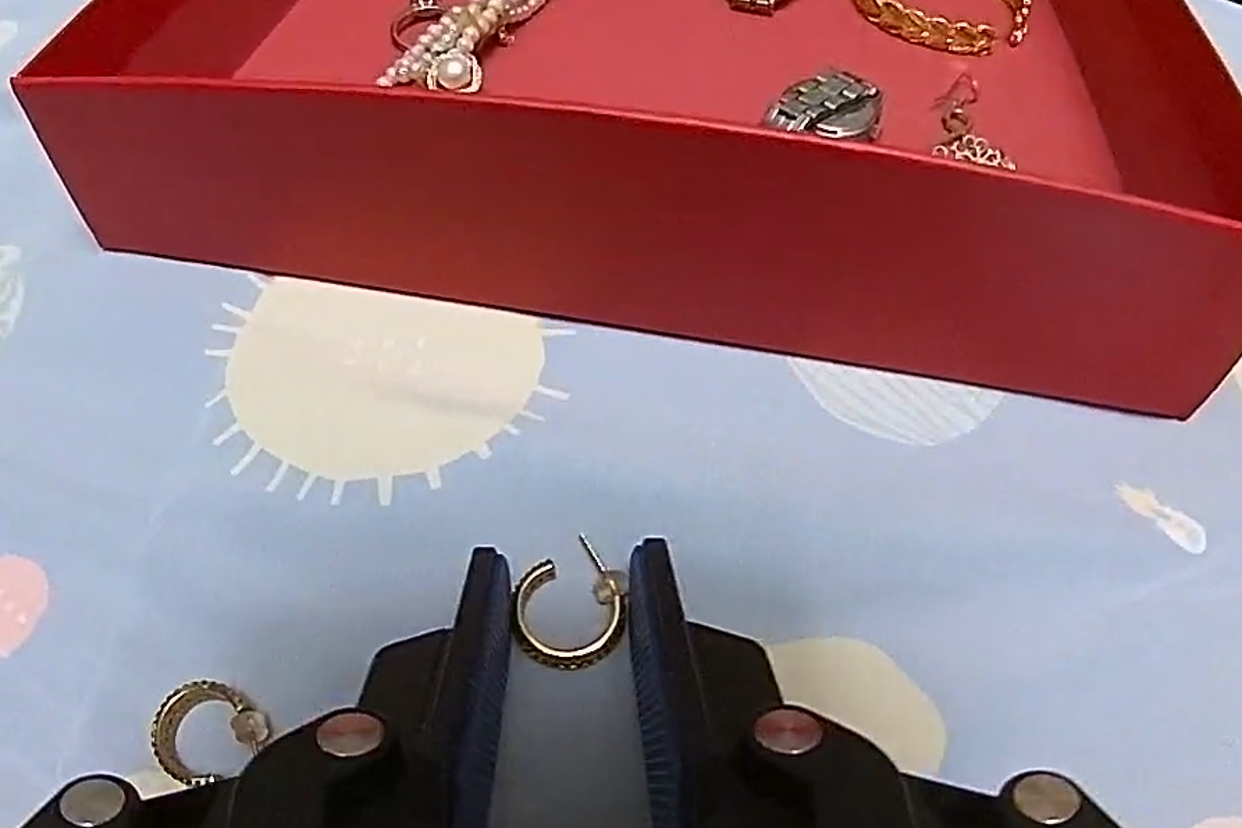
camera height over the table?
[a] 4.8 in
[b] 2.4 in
a
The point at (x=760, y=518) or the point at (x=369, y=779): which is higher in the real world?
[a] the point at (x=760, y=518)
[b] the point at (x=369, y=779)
b
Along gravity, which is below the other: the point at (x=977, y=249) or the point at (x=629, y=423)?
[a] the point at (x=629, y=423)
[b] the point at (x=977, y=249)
a
